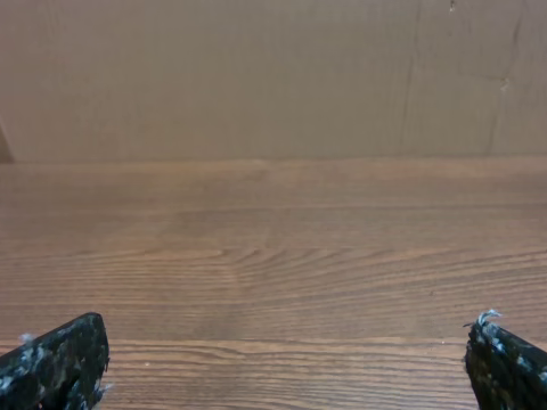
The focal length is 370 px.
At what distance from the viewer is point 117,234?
0.449 m

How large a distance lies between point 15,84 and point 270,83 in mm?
405

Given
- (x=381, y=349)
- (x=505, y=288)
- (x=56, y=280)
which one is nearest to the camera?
(x=381, y=349)

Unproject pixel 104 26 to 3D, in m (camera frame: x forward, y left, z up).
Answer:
(0.549, 0.246, 0.260)

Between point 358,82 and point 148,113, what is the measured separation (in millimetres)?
335

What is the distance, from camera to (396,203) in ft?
1.550

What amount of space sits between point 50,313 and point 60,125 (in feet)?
1.305

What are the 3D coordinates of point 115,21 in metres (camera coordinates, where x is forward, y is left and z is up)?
(0.544, 0.228, 0.266)

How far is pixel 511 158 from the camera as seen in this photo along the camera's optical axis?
572 mm

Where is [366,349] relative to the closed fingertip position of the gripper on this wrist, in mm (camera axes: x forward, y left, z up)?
(191, -69, -79)

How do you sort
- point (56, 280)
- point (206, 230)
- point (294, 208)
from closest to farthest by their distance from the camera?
point (56, 280)
point (206, 230)
point (294, 208)

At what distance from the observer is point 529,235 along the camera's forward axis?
0.398 meters

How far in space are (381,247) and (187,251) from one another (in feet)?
0.692

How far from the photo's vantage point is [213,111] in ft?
1.957

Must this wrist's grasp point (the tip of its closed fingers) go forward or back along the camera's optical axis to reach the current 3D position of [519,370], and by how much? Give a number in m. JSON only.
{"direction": "back", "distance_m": 0.023}

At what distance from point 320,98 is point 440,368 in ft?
1.388

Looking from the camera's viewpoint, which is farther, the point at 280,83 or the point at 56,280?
the point at 280,83

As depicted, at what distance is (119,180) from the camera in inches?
22.88

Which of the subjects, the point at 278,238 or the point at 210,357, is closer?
the point at 210,357

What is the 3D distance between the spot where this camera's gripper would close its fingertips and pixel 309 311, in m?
0.237

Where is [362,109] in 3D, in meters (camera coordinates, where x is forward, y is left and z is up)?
(0.577, -0.141, 0.150)

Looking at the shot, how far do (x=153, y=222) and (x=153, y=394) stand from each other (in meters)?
0.240

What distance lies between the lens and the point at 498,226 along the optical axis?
41.6 cm

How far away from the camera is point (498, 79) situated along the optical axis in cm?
53.9

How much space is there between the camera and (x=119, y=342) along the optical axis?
308mm

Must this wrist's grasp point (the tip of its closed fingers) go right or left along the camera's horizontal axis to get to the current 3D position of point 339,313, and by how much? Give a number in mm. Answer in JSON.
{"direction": "right", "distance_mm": 53}

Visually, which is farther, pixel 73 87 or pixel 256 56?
pixel 73 87
